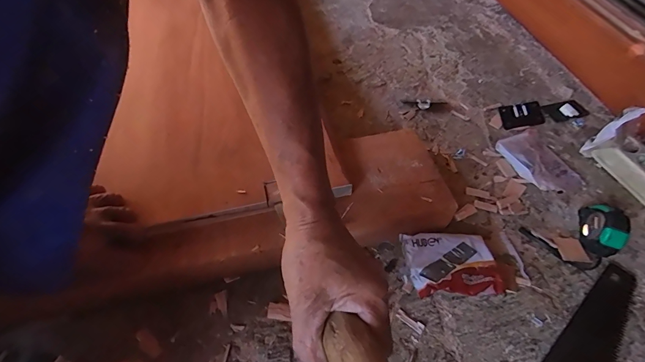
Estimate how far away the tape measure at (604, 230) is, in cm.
51.1
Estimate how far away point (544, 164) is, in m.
0.581
